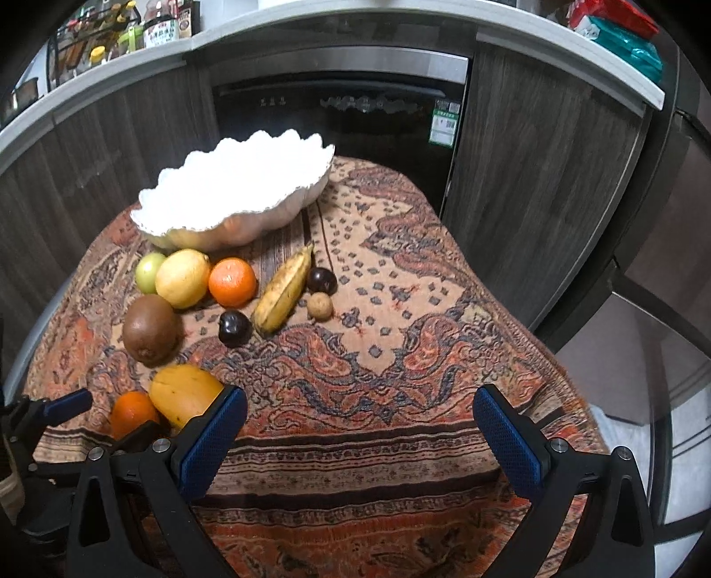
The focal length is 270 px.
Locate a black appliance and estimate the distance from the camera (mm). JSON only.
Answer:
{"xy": [337, 116], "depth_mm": 443}

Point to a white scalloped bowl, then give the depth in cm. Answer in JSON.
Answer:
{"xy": [235, 187], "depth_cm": 37.2}

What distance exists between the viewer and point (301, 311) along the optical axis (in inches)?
9.34

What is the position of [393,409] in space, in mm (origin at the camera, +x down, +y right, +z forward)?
(72, 24, 181)

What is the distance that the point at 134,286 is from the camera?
255 millimetres

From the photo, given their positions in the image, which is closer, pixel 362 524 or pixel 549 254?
pixel 362 524

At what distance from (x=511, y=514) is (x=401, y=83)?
0.57 meters

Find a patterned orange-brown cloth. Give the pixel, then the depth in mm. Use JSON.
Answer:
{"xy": [400, 311], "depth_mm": 237}

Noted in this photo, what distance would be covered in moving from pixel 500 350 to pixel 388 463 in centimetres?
13.3

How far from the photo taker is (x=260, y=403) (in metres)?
0.18

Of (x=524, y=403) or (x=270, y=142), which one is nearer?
(x=524, y=403)

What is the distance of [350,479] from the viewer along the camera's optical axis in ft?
0.49

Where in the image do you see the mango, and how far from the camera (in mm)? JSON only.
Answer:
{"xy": [184, 391], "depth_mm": 149}

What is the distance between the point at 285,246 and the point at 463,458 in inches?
10.49

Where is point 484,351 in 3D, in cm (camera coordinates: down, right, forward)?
(3.9, 10.5, 21.1)

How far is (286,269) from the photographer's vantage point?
236mm

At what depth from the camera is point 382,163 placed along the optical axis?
1.616 feet

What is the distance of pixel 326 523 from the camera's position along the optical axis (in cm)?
12.5

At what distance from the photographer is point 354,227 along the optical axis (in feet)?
1.03

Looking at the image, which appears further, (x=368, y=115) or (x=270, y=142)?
(x=368, y=115)

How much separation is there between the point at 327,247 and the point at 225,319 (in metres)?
0.14
